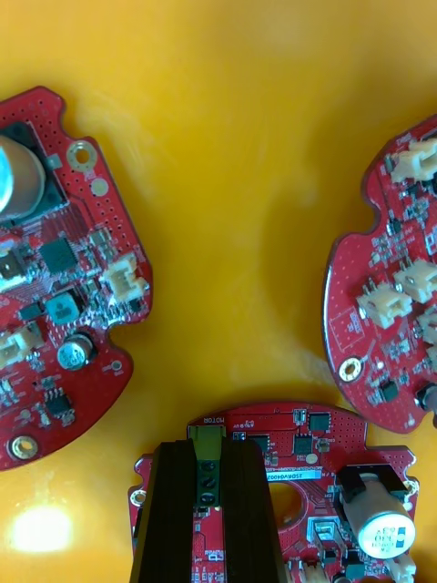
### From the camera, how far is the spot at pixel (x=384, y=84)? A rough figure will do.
3 inches.

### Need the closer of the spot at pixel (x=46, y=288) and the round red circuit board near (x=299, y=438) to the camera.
The spot at pixel (x=46, y=288).

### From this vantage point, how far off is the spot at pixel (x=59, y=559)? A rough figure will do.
5 inches.

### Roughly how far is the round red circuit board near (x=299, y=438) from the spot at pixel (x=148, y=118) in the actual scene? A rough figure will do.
4 inches.

